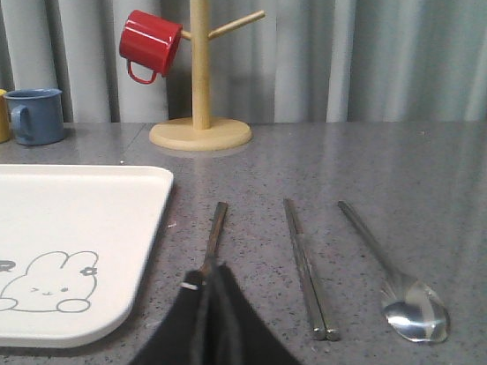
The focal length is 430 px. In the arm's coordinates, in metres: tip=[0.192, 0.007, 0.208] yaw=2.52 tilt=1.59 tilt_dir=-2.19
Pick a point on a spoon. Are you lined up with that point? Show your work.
Spoon: pixel (402, 290)
Spot straight below the gripper: below the image
Error right in the image ≈ 0.120 m
Error up in the image ≈ 0.144 m
Image right, in the arm's axes = (cos(yaw), sin(yaw)) = (cos(2.52), sin(2.52)) = (-0.813, 0.582)
Image up, in the arm's axes = (-sin(yaw), cos(yaw)) = (-0.582, -0.813)
Move = error right × image right + error up × image up = 0.120 × (-0.813, 0.582) + 0.144 × (-0.582, -0.813) = (-0.181, -0.047) m
New position = tip + move = (0.192, 0.007) + (-0.181, -0.047) = (0.011, -0.040) m
Length of the move = √((-0.181)² + (-0.047)²) = 0.187 m
Lined up (within 0.02 m)? 0.187 ≥ 0.02, so no
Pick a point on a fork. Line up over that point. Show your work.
Fork: pixel (217, 234)
Spot straight below the gripper: below the image
Error right in the image ≈ 0.004 m
Error up in the image ≈ 0.211 m
Image right, in the arm's axes = (cos(yaw), sin(yaw)) = (cos(2.52), sin(2.52)) = (-0.813, 0.582)
Image up, in the arm's axes = (-sin(yaw), cos(yaw)) = (-0.582, -0.813)
Move = error right × image right + error up × image up = 0.004 × (-0.813, 0.582) + 0.211 × (-0.582, -0.813) = (-0.126, -0.169) m
New position = tip + move = (0.192, 0.007) + (-0.126, -0.169) = (0.066, -0.162) m
Length of the move = √((-0.126)² + (-0.169)²) = 0.211 m
Lined up already (within 0.02 m)? 0.211 ≥ 0.02, so no
